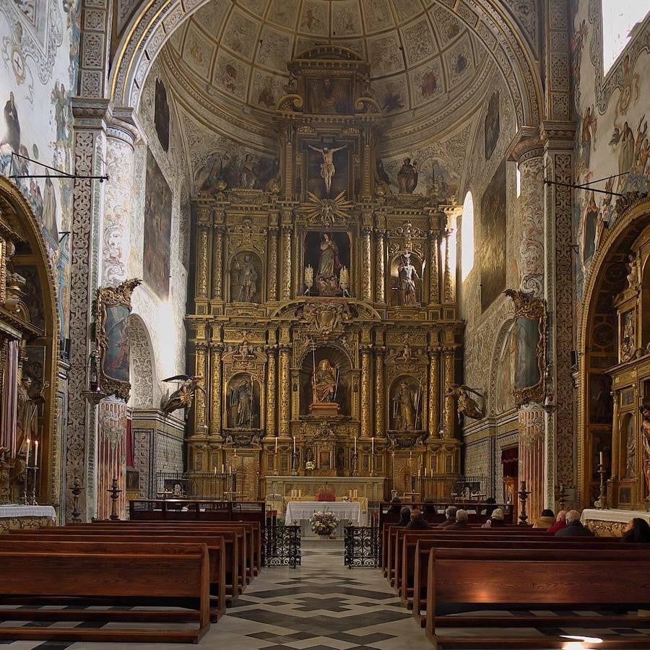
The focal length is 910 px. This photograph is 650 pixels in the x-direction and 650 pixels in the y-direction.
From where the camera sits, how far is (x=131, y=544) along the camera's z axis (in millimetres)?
9266

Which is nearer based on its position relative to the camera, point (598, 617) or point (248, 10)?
point (598, 617)

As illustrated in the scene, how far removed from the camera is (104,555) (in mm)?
8430

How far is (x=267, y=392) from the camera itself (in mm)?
30484

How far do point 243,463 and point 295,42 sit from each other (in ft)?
47.7

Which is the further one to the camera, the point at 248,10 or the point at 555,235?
the point at 248,10

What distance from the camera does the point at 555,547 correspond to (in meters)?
9.70

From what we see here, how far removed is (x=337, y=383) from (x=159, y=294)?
24.2ft

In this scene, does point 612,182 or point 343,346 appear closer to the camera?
point 612,182

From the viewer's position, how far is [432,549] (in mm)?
8484

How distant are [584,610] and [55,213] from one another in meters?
11.8

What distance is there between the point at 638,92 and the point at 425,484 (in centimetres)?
1734

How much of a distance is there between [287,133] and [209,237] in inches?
180

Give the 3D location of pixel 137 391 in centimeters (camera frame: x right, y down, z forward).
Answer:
(-530, 187, 2575)

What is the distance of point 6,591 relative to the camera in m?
8.42

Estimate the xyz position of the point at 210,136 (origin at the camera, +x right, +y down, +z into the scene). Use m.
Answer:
(-3.97, -6.55, 31.55)

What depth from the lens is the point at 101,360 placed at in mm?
18172

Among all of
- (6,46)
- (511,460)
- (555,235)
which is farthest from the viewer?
(511,460)

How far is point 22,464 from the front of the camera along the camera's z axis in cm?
1452

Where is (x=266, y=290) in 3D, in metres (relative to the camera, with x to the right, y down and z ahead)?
(-2.00, -1.18, 31.31)

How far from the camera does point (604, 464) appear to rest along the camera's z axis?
1680cm

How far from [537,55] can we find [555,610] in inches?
527

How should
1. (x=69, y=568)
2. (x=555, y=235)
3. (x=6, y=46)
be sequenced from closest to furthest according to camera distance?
(x=69, y=568) < (x=6, y=46) < (x=555, y=235)
